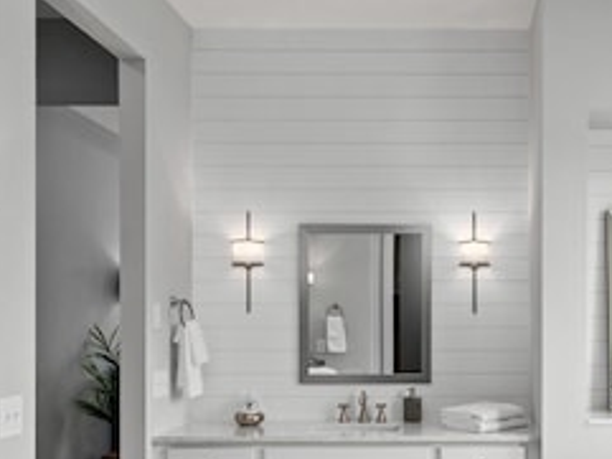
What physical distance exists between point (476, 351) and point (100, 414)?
7.55 feet

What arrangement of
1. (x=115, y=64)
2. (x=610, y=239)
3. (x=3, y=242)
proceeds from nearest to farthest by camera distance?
(x=3, y=242) < (x=610, y=239) < (x=115, y=64)

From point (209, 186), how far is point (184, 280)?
540 millimetres

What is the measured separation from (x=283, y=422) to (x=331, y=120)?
164cm

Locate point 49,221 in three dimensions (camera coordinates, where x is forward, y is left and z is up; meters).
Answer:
(5.34, 1.46, 0.02)

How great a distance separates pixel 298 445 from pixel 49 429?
1838 mm

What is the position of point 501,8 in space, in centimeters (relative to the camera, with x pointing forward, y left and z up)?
(421, -99, 110)

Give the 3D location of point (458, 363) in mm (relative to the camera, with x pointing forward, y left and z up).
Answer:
(4401, -821, -725)

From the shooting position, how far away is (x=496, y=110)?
4458 mm

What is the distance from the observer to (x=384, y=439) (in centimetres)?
387

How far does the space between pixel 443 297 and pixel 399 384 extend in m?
0.52

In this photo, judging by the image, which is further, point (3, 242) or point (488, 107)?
point (488, 107)

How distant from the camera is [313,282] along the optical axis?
458 cm

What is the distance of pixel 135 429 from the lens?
156 inches

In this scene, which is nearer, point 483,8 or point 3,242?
point 3,242

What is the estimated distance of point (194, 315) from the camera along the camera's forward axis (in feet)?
15.1

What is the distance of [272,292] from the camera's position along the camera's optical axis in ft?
15.1

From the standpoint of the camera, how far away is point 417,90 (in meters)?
4.54

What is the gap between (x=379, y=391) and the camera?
4460mm

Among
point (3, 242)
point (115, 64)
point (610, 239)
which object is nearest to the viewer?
point (3, 242)

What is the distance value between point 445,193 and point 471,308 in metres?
0.63

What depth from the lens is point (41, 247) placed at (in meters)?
5.33
